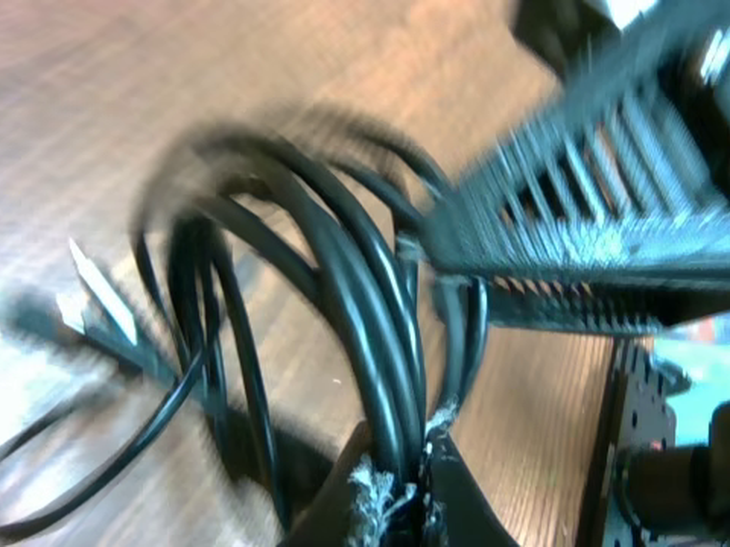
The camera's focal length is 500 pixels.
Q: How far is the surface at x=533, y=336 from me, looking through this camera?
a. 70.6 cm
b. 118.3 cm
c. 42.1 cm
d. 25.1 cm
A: c
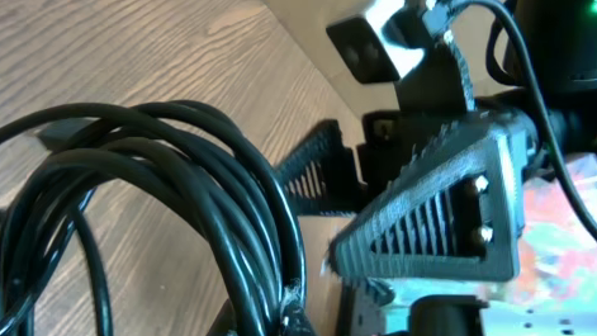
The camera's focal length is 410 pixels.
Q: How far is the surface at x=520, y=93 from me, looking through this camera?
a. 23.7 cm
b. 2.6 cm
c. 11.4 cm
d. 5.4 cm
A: a
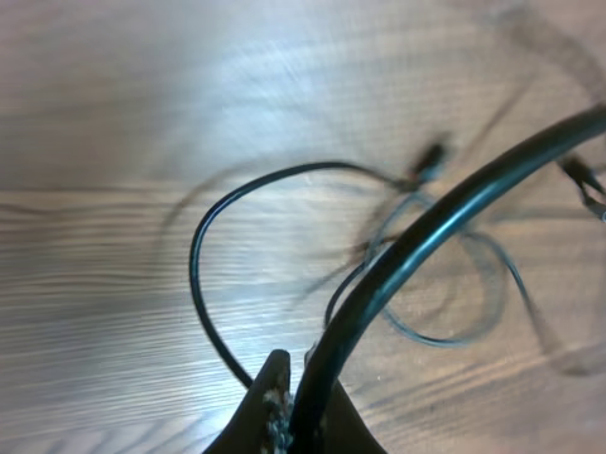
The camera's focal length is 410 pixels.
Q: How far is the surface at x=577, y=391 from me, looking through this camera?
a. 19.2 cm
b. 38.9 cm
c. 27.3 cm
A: b
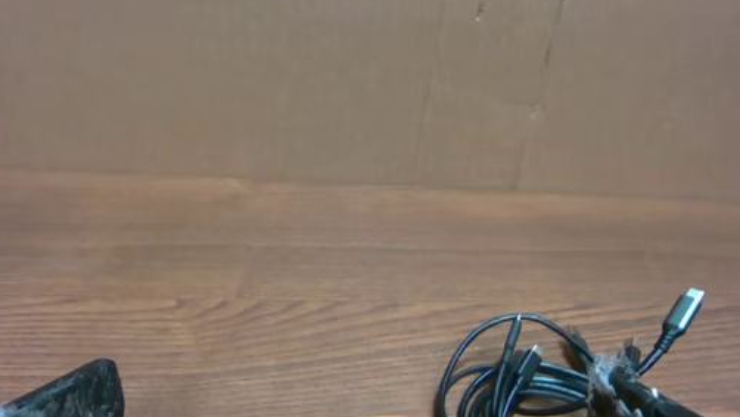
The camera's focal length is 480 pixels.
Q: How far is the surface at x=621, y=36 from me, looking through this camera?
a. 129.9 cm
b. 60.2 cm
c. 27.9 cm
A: b
